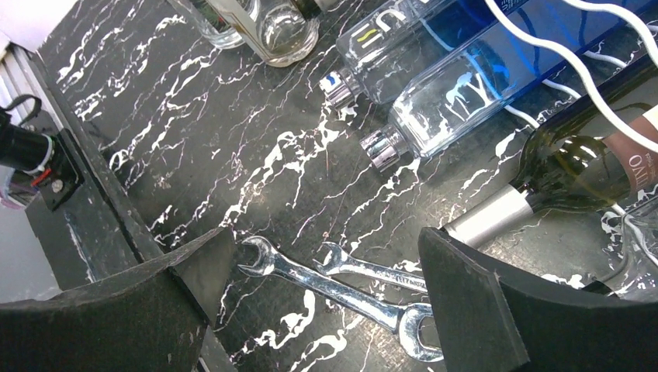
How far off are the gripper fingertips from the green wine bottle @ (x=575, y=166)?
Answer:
189 mm.
